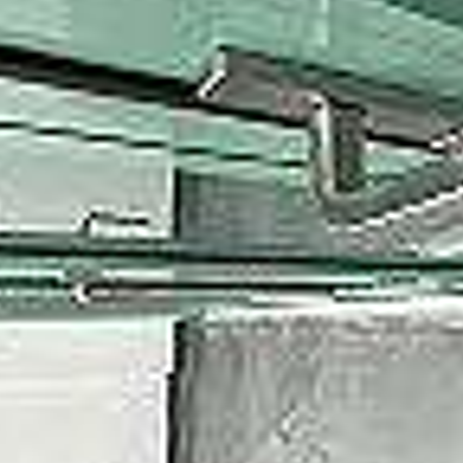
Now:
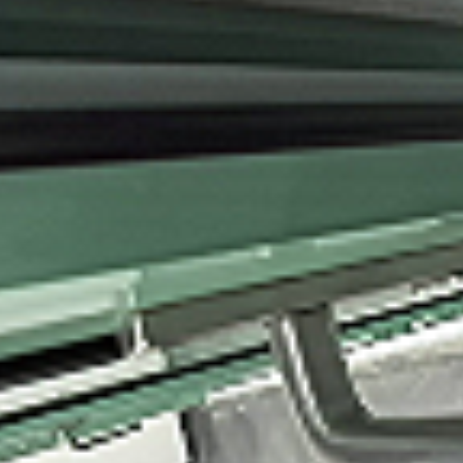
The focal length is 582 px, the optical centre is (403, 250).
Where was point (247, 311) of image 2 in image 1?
[303, 81]
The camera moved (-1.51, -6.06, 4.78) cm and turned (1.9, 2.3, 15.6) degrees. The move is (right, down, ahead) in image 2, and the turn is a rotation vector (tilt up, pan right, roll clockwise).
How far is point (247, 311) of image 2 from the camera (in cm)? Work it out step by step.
Match in image 1: (303, 81)
Lens distortion: small
Without the rotation = (303, 81) rotated by (-1.9, -2.3, -15.6) degrees = (241, 136)
Parallax in y = 136 − 311 = -175 px
Pixels from centre = 136 − 250 = -114 px
Depth = (focal length × move down − pixels from centre × move ahead) / parallax = (582 × (-6.06) − (-114) × 4.78) / (-175) = (-3526.92 − (-544.92)) / (-175) = -2982 / (-175) = 17.0 cm
